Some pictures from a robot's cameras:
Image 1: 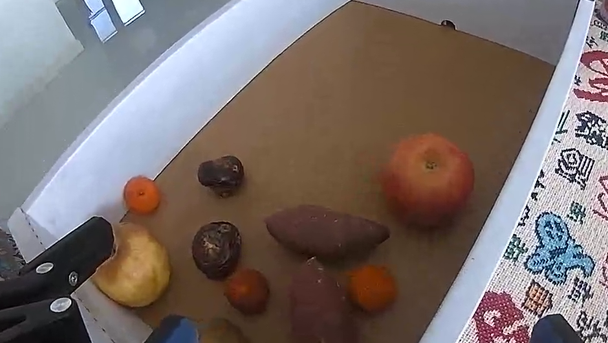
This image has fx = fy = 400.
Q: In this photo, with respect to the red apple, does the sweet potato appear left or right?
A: left
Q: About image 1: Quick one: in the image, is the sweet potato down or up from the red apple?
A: down
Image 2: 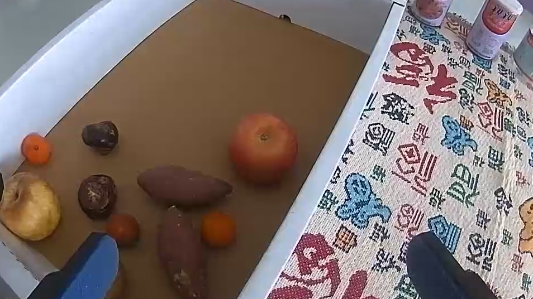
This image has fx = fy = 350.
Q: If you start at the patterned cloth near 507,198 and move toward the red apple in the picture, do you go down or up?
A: up
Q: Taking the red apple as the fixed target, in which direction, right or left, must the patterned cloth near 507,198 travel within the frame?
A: left
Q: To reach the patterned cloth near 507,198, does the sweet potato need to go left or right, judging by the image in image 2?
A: right
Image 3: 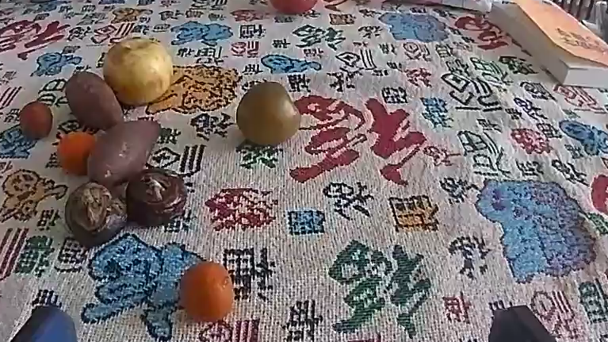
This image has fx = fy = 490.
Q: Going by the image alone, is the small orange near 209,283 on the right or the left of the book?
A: left
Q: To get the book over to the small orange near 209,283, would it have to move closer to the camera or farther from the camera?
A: closer
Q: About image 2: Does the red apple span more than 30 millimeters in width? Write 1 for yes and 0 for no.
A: 1
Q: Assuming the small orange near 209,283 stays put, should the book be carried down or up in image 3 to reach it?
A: down
